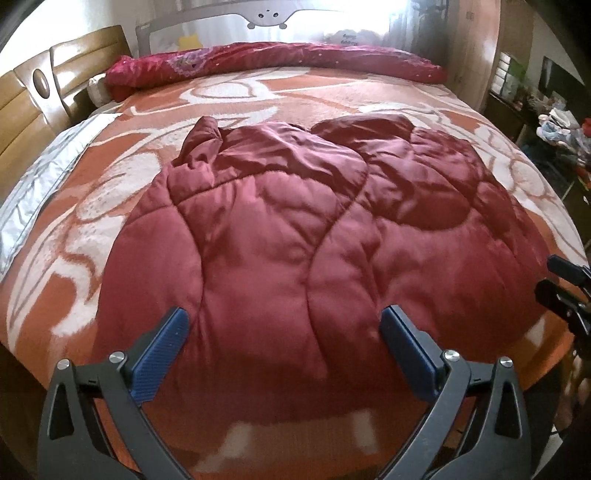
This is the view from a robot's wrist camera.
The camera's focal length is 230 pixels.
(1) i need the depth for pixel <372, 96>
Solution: Estimated at 0.568 m.
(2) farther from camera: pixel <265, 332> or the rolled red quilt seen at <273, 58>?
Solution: The rolled red quilt seen at <273, 58> is the more distant one.
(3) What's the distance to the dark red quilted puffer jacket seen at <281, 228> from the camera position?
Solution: Somewhere near 0.140 m.
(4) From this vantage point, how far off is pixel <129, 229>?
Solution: That's 0.149 m.
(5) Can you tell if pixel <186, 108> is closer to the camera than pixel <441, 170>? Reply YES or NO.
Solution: NO
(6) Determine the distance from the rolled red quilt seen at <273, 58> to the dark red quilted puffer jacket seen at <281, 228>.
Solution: It's about 1.030 m.
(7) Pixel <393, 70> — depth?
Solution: I'd say 0.793 m.
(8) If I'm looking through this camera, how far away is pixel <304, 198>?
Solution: Its depth is about 0.157 m.
